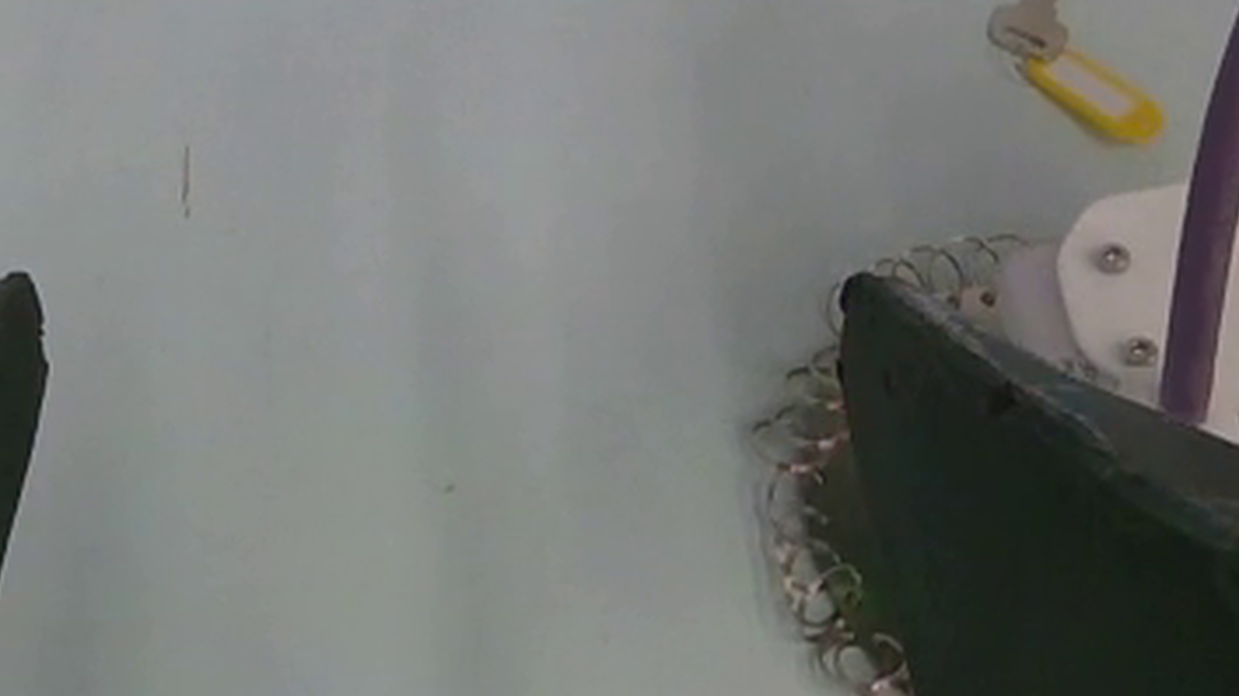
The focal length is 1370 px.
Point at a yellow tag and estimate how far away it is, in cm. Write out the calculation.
Pixel: (1076, 82)
Edges: (1043, 60), (1157, 136)
Apparent size = sqrt((1157 - 1043)**2 + (136 - 60)**2) = 137 px
Physical size ~ 4.4 cm
Distance from the camera = focal length * physical size / apparent size = 1370 * 4.4 / 137 = 44.0 cm
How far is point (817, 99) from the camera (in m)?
0.46
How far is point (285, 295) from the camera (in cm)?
40.5
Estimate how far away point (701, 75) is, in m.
0.46
